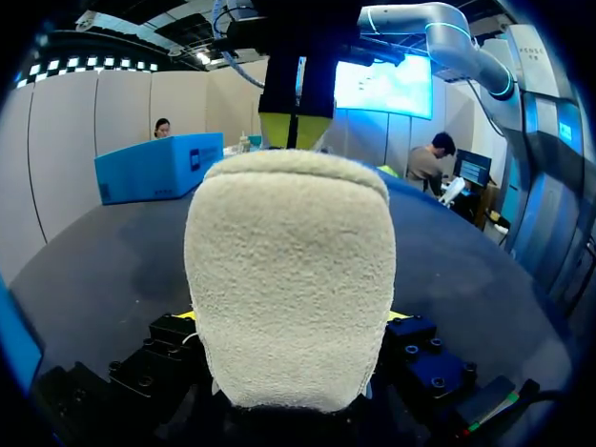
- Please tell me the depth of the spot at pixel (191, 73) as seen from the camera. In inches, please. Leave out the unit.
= 71.8
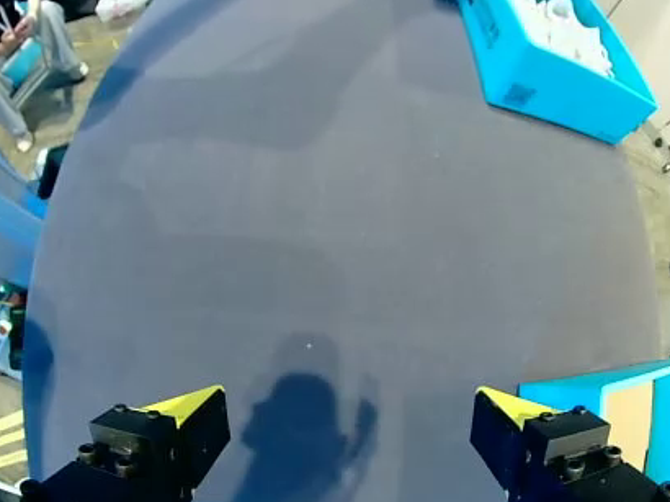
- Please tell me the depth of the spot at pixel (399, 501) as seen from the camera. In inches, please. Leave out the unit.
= 11.8
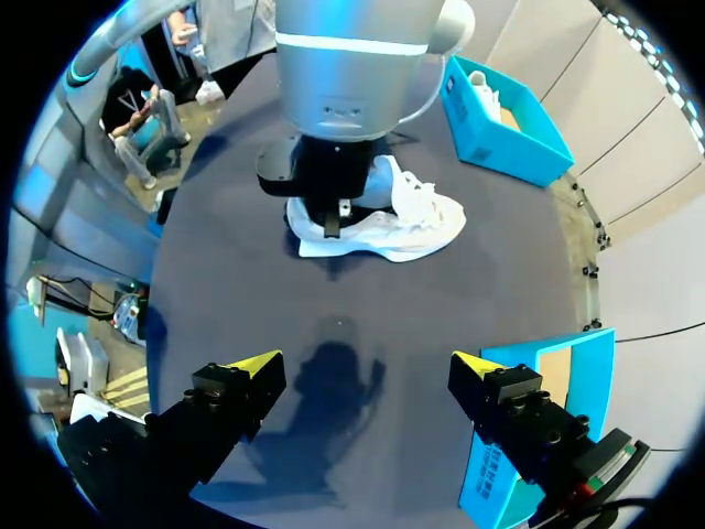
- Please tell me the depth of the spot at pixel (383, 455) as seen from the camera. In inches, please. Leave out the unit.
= 11.7
